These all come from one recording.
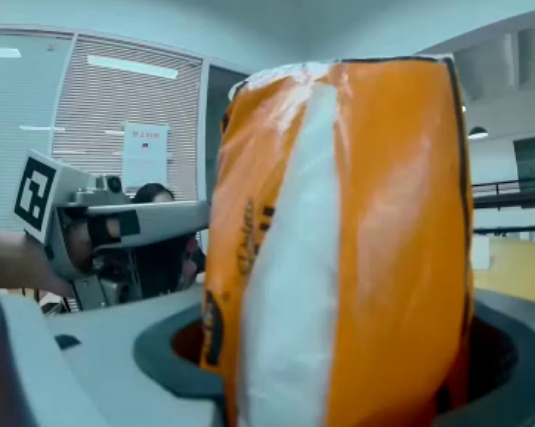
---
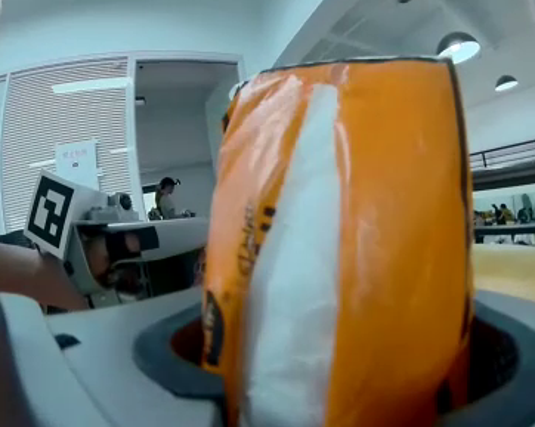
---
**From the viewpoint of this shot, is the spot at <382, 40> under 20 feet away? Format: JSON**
{"answer": true}

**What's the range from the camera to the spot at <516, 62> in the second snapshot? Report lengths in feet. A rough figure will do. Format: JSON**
{"answer_ft": 7}

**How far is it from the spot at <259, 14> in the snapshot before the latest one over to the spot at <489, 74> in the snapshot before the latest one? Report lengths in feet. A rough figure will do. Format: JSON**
{"answer_ft": 15}

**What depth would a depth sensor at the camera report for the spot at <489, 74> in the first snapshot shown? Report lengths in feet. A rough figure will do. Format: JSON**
{"answer_ft": 8}

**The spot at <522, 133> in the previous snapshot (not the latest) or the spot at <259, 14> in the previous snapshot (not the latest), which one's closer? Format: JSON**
{"answer": "spot at <259, 14> in the previous snapshot (not the latest)"}

